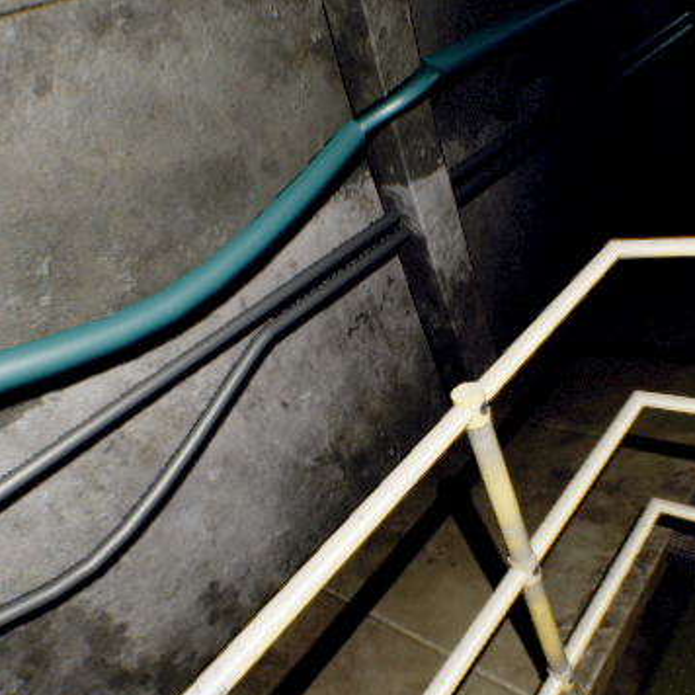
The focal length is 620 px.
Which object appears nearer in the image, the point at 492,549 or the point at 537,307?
the point at 492,549

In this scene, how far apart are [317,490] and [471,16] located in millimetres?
2481

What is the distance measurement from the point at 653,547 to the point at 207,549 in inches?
67.7

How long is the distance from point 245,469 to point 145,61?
1504 mm

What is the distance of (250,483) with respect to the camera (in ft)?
8.59

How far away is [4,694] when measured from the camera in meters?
2.05

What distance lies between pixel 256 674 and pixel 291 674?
16cm

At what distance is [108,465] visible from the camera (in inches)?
87.2

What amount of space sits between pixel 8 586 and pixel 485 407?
169cm

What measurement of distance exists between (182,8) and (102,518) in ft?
5.66

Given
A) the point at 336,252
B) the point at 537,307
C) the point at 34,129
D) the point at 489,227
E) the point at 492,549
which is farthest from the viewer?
the point at 537,307

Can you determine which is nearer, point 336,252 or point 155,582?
point 155,582

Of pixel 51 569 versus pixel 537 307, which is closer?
pixel 51 569

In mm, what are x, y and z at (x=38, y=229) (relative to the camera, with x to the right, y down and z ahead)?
(-913, -343, 1995)

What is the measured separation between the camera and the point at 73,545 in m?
2.16

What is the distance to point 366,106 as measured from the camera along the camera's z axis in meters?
2.70

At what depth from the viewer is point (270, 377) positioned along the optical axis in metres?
2.64

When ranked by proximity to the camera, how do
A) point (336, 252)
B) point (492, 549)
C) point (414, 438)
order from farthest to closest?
point (414, 438)
point (336, 252)
point (492, 549)

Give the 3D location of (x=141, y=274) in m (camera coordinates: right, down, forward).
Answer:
(-0.69, -0.24, 2.23)

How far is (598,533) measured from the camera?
7.65 ft

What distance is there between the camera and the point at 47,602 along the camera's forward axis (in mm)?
2017

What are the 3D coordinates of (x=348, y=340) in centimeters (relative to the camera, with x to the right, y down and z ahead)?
(2, -2, 291)

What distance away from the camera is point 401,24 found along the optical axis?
2.59m
